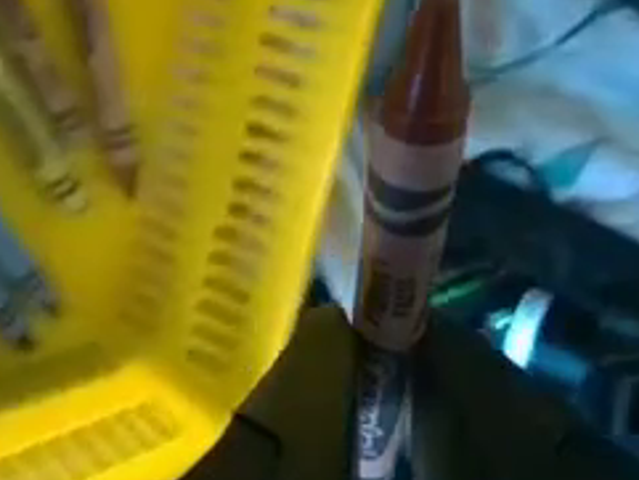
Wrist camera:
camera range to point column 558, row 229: 43.7 centimetres
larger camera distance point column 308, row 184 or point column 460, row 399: Point column 308, row 184
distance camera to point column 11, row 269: 19.9 centimetres
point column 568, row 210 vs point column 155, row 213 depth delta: 21.3 centimetres
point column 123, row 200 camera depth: 22.1 centimetres
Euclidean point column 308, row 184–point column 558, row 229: 26.9 centimetres
